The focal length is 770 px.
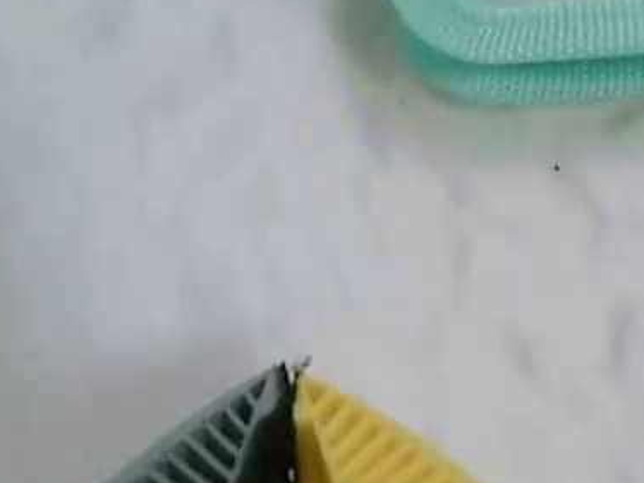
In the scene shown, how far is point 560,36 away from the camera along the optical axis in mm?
153

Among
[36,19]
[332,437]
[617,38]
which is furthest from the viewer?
[36,19]

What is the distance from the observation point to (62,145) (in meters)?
0.177

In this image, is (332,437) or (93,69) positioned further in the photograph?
(93,69)

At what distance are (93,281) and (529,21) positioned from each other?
0.106m

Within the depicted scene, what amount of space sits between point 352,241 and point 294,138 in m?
0.026

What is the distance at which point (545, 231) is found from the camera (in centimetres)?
15.7

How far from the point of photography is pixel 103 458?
0.533 feet

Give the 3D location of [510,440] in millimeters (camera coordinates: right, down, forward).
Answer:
(37, 39, 150)

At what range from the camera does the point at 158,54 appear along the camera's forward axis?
178 millimetres

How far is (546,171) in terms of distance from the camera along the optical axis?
16.0cm

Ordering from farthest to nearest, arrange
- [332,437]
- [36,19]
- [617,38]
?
[36,19] > [617,38] > [332,437]

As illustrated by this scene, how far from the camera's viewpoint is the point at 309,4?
17.4 centimetres

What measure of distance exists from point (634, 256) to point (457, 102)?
0.048 m

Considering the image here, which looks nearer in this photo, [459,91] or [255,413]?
[255,413]

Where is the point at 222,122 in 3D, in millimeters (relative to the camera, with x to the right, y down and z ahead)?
(-22, -26, 173)

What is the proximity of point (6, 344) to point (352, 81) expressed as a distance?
95 millimetres

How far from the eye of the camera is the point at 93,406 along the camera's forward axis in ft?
0.541

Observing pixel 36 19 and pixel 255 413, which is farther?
pixel 36 19

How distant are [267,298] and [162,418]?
33 mm

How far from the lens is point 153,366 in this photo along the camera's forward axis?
0.539 feet

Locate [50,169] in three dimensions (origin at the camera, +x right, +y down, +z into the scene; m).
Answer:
(-0.061, -0.016, 0.177)
